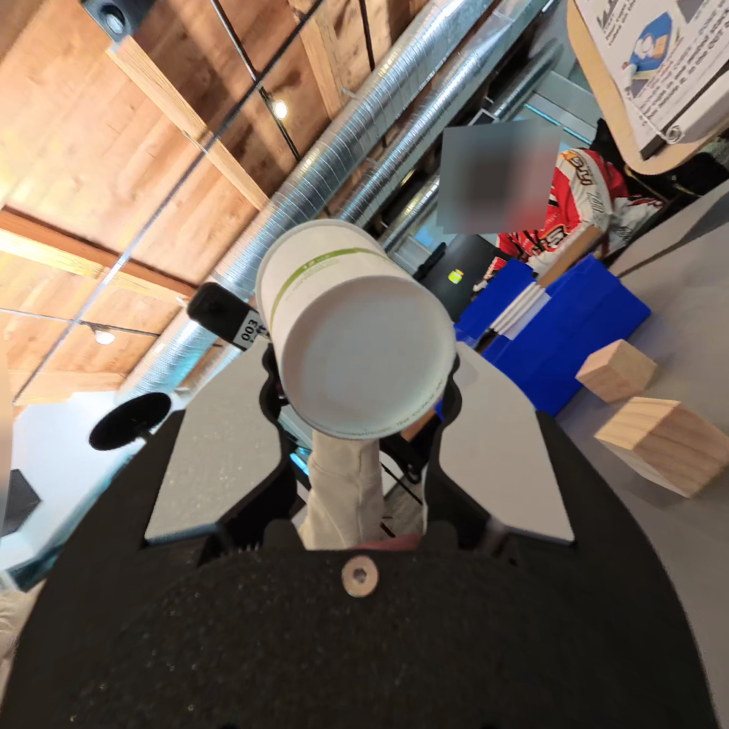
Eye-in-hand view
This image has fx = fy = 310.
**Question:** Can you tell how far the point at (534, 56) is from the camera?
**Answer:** 455.0cm

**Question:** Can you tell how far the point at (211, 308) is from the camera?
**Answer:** 30.7cm

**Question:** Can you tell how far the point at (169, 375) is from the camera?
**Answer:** 316.4cm

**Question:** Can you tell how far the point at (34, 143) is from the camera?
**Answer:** 171.6cm

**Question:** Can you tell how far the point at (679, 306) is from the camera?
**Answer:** 33.6cm

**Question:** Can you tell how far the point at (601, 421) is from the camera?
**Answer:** 29.5cm

